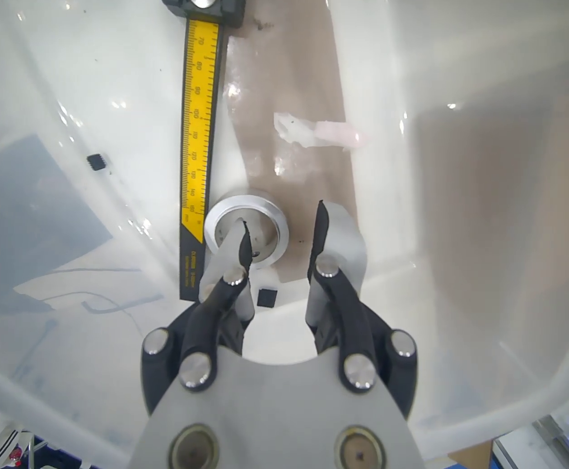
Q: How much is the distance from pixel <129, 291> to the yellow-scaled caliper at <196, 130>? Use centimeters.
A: About 13.2cm, straight-line.
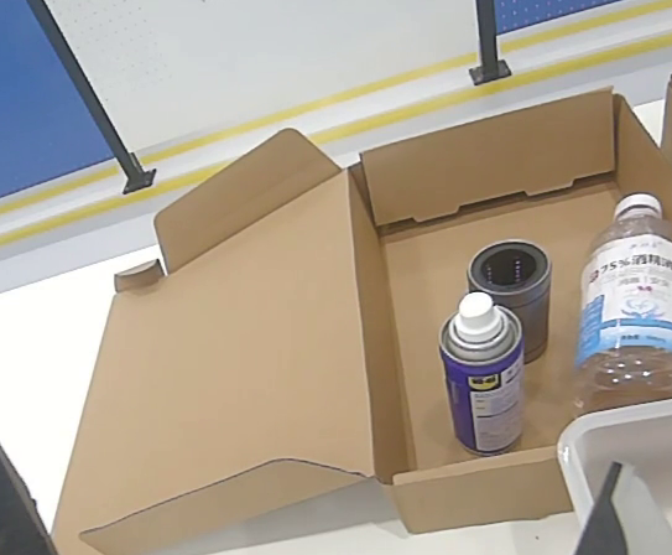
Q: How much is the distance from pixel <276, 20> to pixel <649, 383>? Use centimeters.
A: About 236.5cm, straight-line.
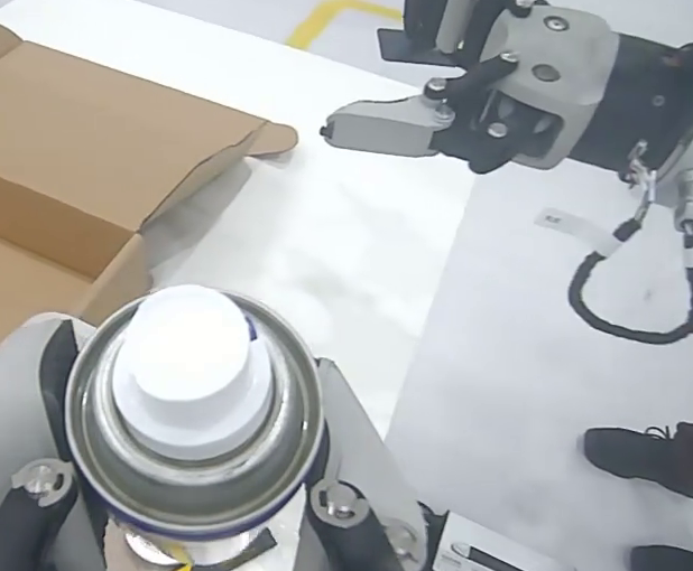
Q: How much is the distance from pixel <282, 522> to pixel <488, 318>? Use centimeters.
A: About 124.4cm, straight-line.
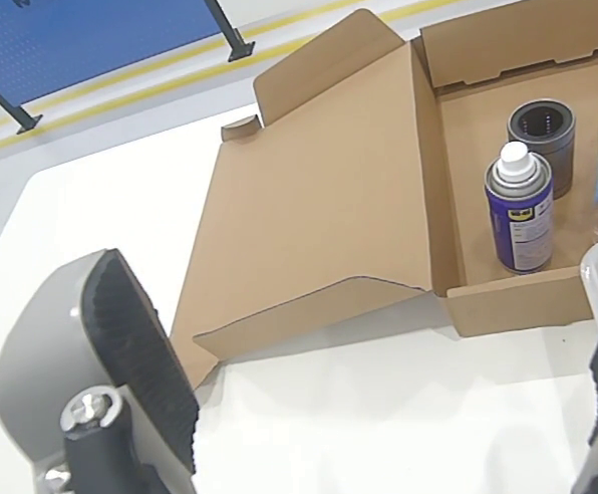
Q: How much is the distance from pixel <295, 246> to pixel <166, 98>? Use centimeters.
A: About 251.0cm, straight-line.
